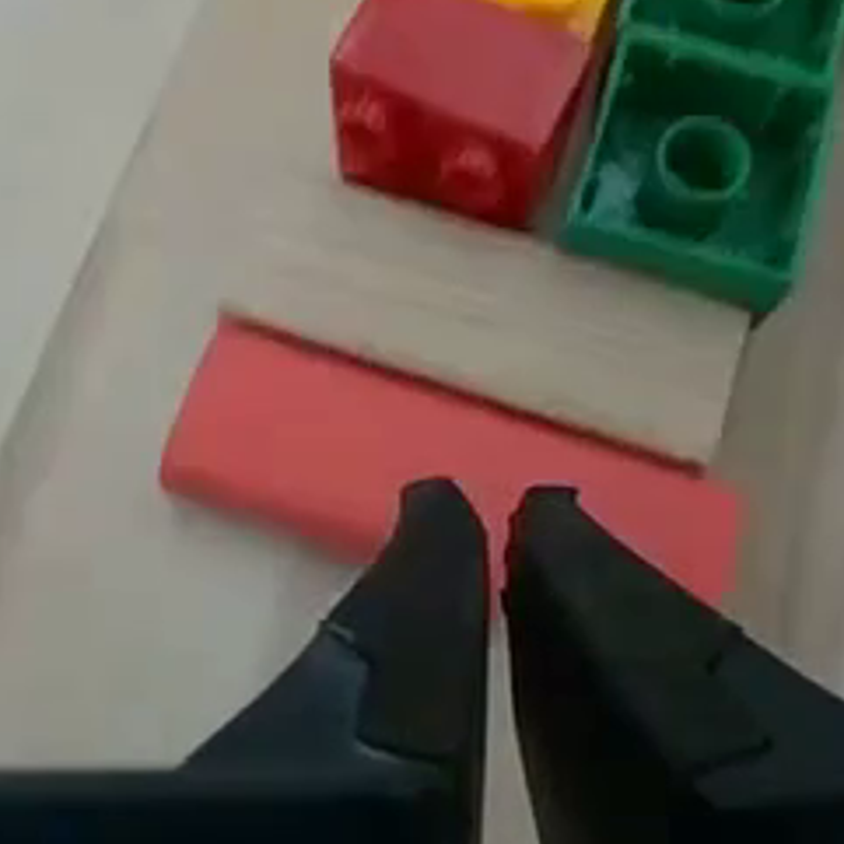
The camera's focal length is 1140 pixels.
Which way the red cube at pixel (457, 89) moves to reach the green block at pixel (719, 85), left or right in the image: right.
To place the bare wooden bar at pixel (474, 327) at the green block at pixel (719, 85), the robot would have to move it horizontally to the right in the image.
